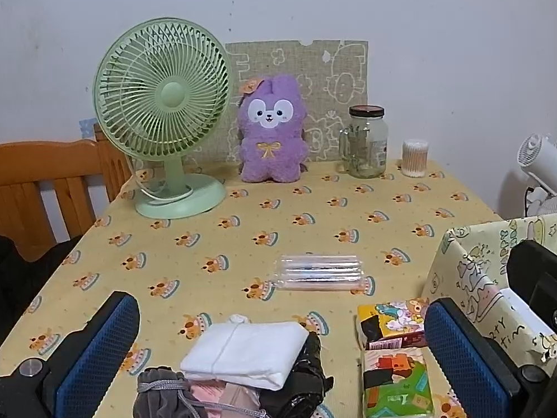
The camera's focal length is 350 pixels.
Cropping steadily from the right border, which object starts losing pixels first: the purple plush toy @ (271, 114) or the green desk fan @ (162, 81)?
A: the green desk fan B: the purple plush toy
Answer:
B
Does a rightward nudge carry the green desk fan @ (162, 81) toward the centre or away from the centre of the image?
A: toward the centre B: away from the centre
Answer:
A
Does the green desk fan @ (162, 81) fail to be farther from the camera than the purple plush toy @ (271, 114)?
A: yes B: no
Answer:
A
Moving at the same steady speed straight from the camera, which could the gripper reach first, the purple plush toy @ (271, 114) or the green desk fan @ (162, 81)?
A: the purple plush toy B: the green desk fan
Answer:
B
